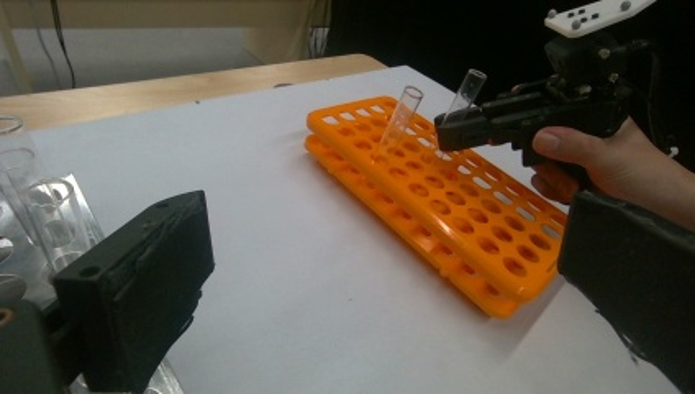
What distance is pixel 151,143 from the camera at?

32.8 cm

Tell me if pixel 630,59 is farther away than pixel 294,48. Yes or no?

no

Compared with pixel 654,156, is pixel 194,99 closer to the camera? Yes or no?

no

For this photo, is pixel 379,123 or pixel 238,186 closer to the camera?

pixel 238,186

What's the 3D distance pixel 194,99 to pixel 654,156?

46.1 cm

